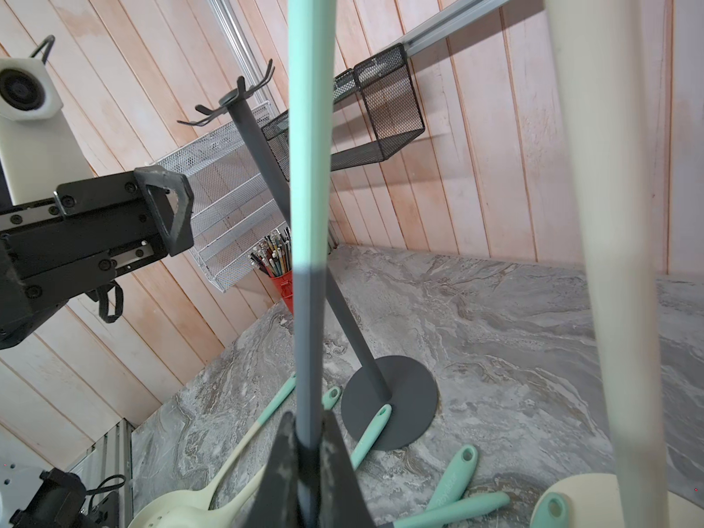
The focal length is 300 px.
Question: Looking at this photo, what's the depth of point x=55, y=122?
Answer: approximately 0.168 metres

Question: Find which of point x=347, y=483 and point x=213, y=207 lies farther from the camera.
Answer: point x=213, y=207

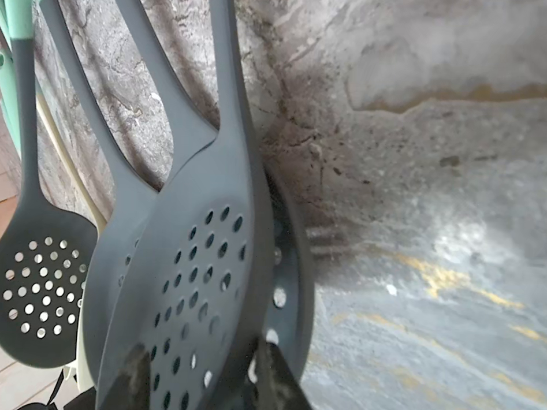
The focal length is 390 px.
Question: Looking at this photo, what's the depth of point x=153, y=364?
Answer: approximately 0.135 metres

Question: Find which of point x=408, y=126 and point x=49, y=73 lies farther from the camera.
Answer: point x=49, y=73

